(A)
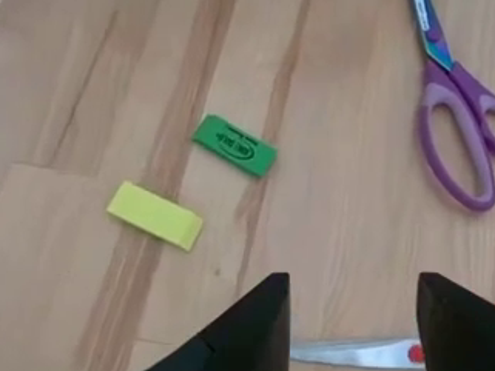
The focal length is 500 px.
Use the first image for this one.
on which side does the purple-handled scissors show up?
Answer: right
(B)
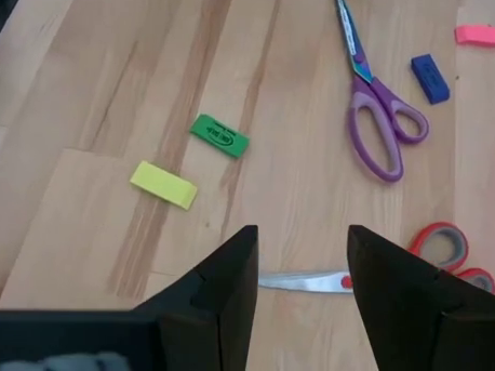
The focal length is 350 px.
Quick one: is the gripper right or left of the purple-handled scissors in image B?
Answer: left
